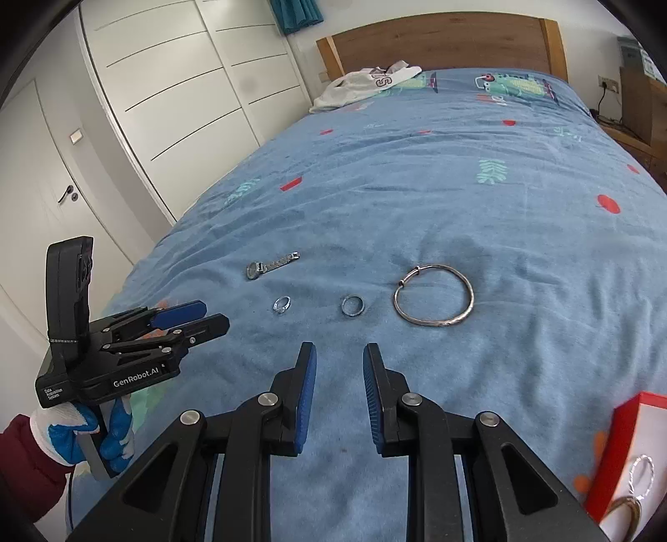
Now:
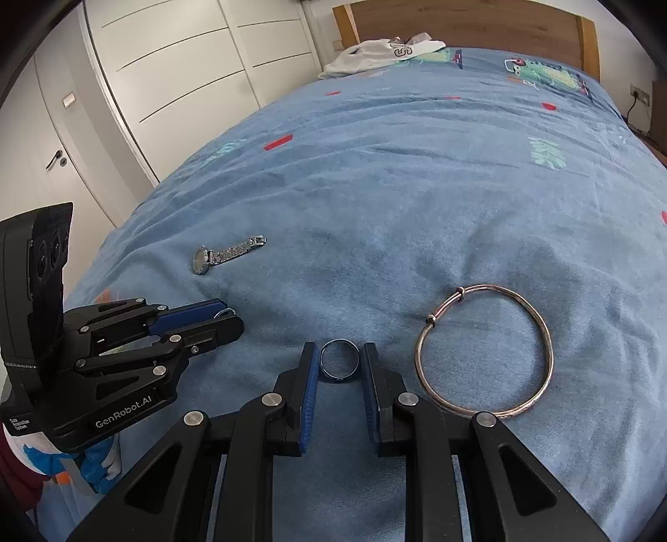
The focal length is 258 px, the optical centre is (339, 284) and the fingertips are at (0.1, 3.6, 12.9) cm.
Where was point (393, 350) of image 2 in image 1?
[382, 299]
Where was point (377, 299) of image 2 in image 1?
[371, 278]
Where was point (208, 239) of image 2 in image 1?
[256, 256]
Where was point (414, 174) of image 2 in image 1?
[390, 205]
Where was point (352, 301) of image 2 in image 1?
[357, 281]
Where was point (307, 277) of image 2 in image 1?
[330, 272]
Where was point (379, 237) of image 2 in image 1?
[370, 246]
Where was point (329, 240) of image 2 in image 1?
[341, 250]
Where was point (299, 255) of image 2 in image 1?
[324, 261]
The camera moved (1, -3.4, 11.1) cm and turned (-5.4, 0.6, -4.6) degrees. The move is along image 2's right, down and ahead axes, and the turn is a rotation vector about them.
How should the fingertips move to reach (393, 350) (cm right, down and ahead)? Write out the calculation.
Match in image 1: (382, 299)
Lens distortion: small
With the camera's turn undone = (382, 299) rotated by (5.4, -0.6, 4.6) degrees = (379, 278)
Shift in y = 278 − 350 = -72 px
Pixels from centre = 278 − 284 = -6 px
Depth = (focal length × move down − pixels from centre × move ahead) ÷ shift = (258 × (-3.4) − (-6) × 11.1) ÷ (-72) = (-877.2 − (-66.6)) ÷ (-72) = -810.6 ÷ (-72) = 11.3 cm
Right of the camera = (x − centre x) × depth ÷ focal length = (393 − 339) × 11.3 ÷ 258 = 2.4 cm
Down from the camera = (y − centre y) × depth ÷ focal length = (350 − 284) × 11.3 ÷ 258 = 2.9 cm
Offset = (right, down, depth) − fingertips = (2.4, 2.9, 11.3) − (0.1, 3.6, 12.9) = (2.3, -0.7, -1.6) cm
Would the fingertips close on that exact spot? maybe
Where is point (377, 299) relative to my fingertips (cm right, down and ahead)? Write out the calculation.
Match in image 1: (371, 278)
Lens distortion: small
With the camera's turn undone = (371, 278) rotated by (5.4, -0.6, 4.6) degrees = (370, 256)
Shift in y = 256 − 299 = -43 px
Pixels from centre = 256 − 284 = -28 px
Depth = (focal length × move down − pixels from centre × move ahead) ÷ shift = (258 × (-3.4) − (-28) × 11.1) ÷ (-43) = (-877.2 − (-310.8)) ÷ (-43) = -566.4 ÷ (-43) = 13.2 cm
Right of the camera = (x − centre x) × depth ÷ focal length = (377 − 339) × 13.2 ÷ 258 = 1.9 cm
Down from the camera = (y − centre y) × depth ÷ focal length = (299 − 284) × 13.2 ÷ 258 = 0.8 cm
Offset = (right, down, depth) − fingertips = (1.9, 0.8, 13.2) − (0.1, 3.6, 12.9) = (1.8, -2.8, 0.3) cm
Would the fingertips close on that exact spot? no
